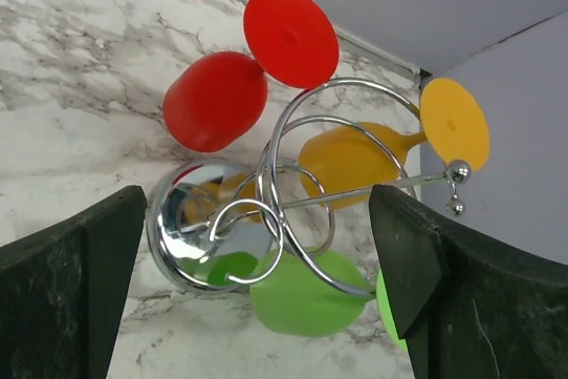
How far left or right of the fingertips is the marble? 20.9 cm left
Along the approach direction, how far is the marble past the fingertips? 29.4 cm
